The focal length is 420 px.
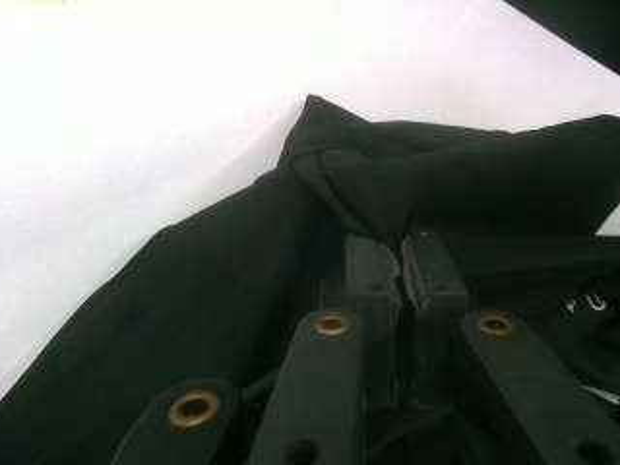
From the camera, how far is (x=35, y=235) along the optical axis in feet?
0.575

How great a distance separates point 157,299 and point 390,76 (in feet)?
0.736

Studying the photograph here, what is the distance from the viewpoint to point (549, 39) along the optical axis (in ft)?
1.318

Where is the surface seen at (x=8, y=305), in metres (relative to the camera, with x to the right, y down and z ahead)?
(-0.106, 0.026, 0.158)

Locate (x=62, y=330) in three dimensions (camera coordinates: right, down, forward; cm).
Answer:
(-8.6, 3.4, 15.4)

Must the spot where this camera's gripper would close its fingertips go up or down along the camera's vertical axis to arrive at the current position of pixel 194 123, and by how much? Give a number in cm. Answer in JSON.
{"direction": "up", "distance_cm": 6.6}

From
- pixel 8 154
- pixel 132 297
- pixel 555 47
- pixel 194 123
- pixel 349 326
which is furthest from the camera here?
pixel 555 47

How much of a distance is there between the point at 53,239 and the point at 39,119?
7.1 centimetres

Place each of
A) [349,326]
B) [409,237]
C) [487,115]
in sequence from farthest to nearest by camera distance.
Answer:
[487,115] → [409,237] → [349,326]

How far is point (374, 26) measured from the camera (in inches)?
13.17

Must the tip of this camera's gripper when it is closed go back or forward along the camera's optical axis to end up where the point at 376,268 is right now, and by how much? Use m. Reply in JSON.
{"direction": "back", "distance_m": 0.021}

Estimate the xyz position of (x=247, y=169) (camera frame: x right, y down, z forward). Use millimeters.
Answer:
(-31, -32, 217)

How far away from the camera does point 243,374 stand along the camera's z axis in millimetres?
144

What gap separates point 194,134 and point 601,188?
19.3cm

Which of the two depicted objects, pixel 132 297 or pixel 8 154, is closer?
pixel 132 297

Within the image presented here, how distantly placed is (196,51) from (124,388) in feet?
0.684

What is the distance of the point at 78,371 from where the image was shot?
132 mm

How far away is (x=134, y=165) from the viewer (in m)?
0.205

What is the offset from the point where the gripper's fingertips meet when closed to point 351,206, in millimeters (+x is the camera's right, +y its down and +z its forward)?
(-6, -16, 31)

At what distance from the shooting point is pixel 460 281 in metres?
0.079

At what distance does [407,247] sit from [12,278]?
14.7 cm

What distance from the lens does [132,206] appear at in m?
0.192

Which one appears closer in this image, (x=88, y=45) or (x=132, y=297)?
(x=132, y=297)

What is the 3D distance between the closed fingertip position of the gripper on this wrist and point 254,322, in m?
0.068

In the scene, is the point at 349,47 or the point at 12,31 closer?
the point at 12,31

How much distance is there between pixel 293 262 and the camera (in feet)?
0.570

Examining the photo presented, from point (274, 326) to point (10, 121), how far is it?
157 mm
